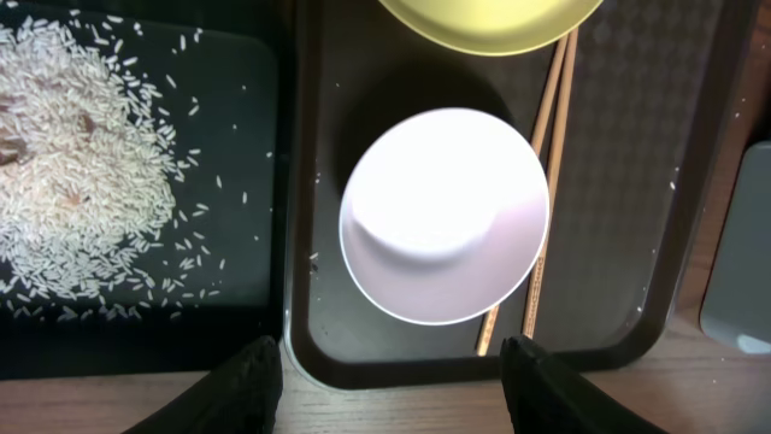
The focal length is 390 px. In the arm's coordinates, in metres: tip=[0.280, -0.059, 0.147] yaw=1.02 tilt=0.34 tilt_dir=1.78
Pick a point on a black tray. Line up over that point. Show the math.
Black tray: pixel (663, 47)
Going straight down, the gripper lands at: (326, 217)
Gap right in the picture ≈ 0.233 m
Gap up in the picture ≈ 0.110 m
Picture right, in the arm's axes = (cos(yaw), sin(yaw)) = (cos(1.02), sin(1.02)) = (0.523, 0.852)
Picture up, in the arm's axes = (-sin(yaw), cos(yaw)) = (-0.852, 0.523)
Move = gap right * picture right + gap up * picture up = 0.233 * (0.523, 0.852) + 0.110 * (-0.852, 0.523) = (0.028, 0.256) m
Goal = tip + move = (0.280, -0.059) + (0.028, 0.256) = (0.308, 0.197) m
Length of the move = sqrt(0.028^2 + 0.256^2) = 0.258 m
Lined up to begin with (within 0.02 m)? 0.258 >= 0.02, so no
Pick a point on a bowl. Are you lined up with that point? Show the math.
Bowl: pixel (446, 204)
Going straight down, the gripper lands at: (326, 217)
Gap right in the picture ≈ 0.077 m
Gap up in the picture ≈ 0.006 m
Picture right, in the arm's axes = (cos(yaw), sin(yaw)) = (cos(1.02), sin(1.02)) = (0.523, 0.852)
Picture up, in the arm's axes = (-sin(yaw), cos(yaw)) = (-0.852, 0.523)
Move = gap right * picture right + gap up * picture up = 0.077 * (0.523, 0.852) + 0.006 * (-0.852, 0.523) = (0.035, 0.069) m
Goal = tip + move = (0.280, -0.059) + (0.035, 0.069) = (0.315, 0.010) m
Length of the move = sqrt(0.035^2 + 0.069^2) = 0.077 m
Lined up (within 0.02 m)? 0.077 >= 0.02, so no
